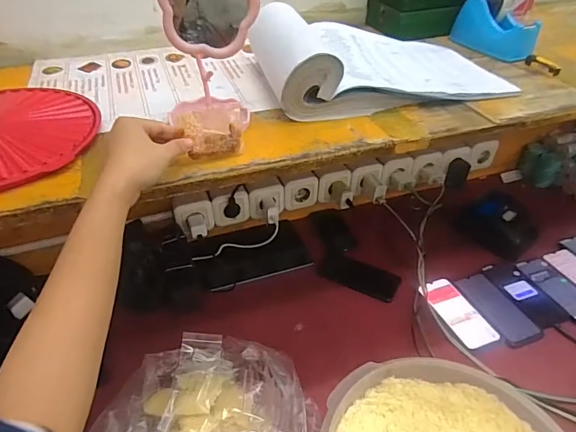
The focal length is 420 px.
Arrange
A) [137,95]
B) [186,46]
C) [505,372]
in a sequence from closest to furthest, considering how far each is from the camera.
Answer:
[186,46], [137,95], [505,372]

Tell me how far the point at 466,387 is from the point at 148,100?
0.542m

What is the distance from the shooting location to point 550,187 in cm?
121.8

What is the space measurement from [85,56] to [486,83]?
2.076 ft

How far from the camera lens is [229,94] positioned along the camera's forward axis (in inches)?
23.22

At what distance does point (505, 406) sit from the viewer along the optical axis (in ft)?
1.568

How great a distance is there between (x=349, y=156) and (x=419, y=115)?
0.473 ft

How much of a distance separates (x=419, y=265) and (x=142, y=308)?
22.38 inches

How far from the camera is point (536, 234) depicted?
976 mm

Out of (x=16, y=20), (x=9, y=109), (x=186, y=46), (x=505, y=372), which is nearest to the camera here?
(x=186, y=46)

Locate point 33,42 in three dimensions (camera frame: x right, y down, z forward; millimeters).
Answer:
(-418, -284, 670)

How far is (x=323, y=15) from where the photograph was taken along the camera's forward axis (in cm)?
83.0

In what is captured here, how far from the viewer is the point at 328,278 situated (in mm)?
914

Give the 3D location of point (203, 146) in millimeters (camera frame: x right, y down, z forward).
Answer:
(-92, -74, 450)

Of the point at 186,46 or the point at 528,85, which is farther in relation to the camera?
the point at 528,85

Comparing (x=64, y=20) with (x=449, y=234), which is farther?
(x=449, y=234)

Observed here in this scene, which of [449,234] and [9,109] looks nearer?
[9,109]

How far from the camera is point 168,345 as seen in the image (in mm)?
785

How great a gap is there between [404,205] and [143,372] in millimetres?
731

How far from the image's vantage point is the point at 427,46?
719mm

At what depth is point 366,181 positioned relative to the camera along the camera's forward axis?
0.999 meters

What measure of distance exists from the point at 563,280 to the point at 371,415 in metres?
0.660

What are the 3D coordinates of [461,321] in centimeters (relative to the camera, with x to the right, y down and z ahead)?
(33.1, 20.4, 82.2)
